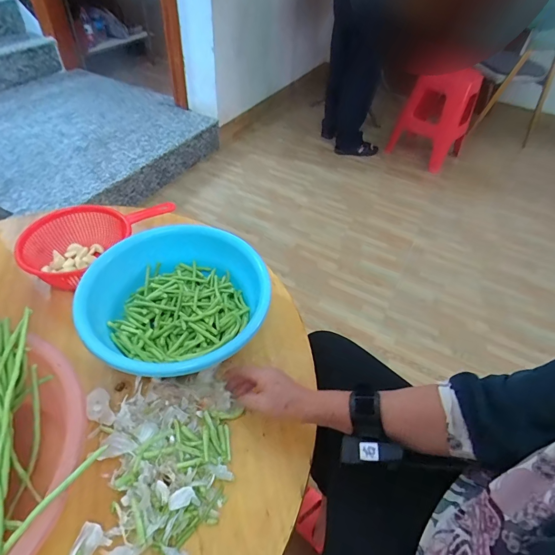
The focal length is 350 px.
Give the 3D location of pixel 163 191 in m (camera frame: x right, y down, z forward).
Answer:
(-0.522, -0.396, 1.614)

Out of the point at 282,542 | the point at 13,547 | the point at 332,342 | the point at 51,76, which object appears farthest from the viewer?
the point at 51,76

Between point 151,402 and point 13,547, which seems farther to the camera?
point 151,402

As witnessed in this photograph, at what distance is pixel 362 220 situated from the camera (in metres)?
1.550

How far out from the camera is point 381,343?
1185 millimetres

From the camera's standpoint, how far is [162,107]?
1752mm

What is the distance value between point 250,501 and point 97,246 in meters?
0.539

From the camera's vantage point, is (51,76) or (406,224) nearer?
(406,224)

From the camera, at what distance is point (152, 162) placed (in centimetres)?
148.3

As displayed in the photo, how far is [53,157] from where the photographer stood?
1.437 meters

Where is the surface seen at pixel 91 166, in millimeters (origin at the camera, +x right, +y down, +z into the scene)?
(-748, -444, 1414)

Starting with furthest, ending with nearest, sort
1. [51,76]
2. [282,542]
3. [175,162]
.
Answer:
[51,76] → [175,162] → [282,542]

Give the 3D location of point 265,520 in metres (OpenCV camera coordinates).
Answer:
(-0.015, 0.306, 0.444)

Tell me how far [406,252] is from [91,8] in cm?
211.0

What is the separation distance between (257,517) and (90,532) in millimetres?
197

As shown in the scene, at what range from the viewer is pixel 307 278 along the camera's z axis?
133.6cm

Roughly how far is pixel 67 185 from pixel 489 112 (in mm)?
2002

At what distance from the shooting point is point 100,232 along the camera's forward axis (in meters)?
0.715

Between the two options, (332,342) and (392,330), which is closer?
(332,342)

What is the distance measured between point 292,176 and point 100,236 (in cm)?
119.9

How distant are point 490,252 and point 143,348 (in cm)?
144.6

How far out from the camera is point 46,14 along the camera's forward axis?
5.834ft

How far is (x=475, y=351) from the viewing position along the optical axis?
46.28 inches
